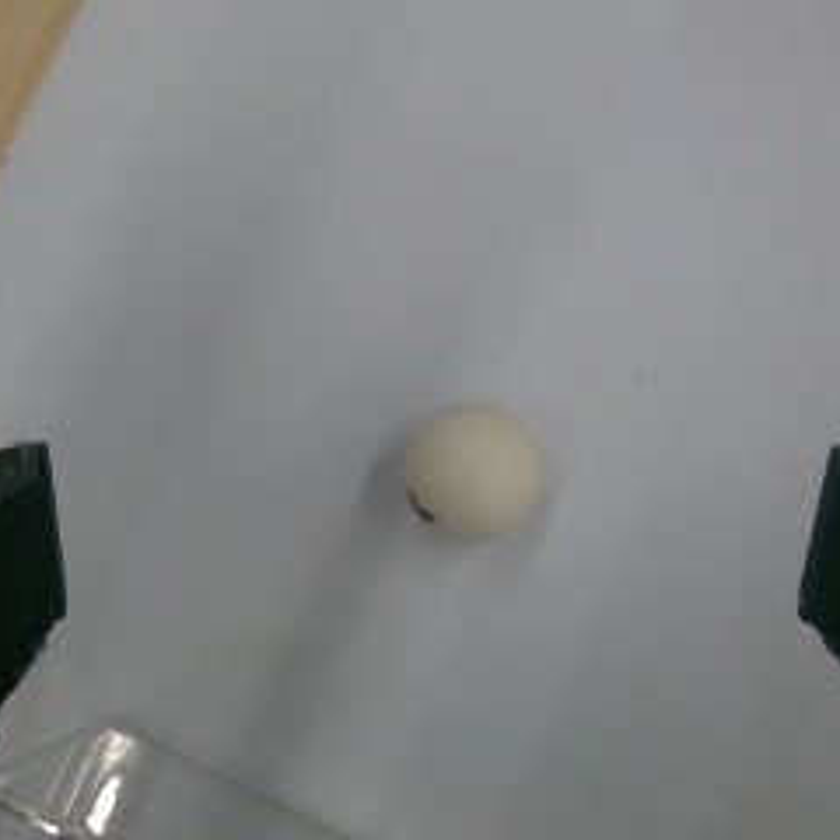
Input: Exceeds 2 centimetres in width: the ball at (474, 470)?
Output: yes
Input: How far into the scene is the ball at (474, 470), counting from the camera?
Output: Estimated at 21.2 centimetres.
